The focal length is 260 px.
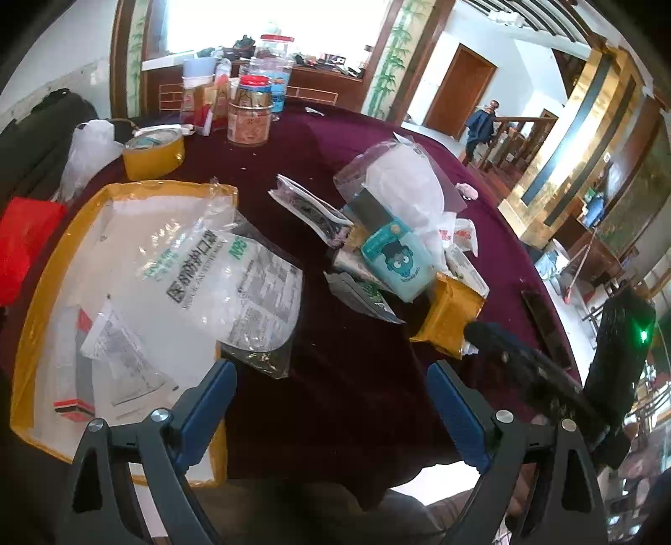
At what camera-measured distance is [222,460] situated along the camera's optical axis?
4.79 inches

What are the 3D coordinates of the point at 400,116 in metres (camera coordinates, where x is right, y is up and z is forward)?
(0.390, 0.975, 1.184)

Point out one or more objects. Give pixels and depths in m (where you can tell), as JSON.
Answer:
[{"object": "maroon table", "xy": [344, 377], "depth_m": 0.211}, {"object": "yellow-rimmed tray", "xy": [38, 289]}, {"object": "yellow tape roll", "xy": [153, 153], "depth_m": 0.276}, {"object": "white plastic bag", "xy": [90, 147]}, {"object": "yellow pouch", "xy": [449, 319], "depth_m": 0.242}, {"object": "teal tissue pack", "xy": [399, 260], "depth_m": 0.259}]

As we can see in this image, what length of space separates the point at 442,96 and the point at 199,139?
477.5 centimetres

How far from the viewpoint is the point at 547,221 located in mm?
1613

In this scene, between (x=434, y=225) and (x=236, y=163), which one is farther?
(x=236, y=163)

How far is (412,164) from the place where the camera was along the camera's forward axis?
29.7cm

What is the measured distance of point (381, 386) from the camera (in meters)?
0.214

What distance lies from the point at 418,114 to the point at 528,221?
3.219 meters

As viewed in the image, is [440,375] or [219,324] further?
[219,324]

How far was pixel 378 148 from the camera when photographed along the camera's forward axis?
304 mm

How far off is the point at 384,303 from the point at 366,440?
0.132 metres

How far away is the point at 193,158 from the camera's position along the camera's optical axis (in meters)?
0.352

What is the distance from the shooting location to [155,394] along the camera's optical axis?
139mm

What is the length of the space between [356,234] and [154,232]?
23.3cm

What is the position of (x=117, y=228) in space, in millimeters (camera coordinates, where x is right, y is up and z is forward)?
(-236, 67, 206)

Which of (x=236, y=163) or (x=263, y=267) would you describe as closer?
(x=263, y=267)

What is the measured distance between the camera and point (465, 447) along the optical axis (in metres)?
0.067
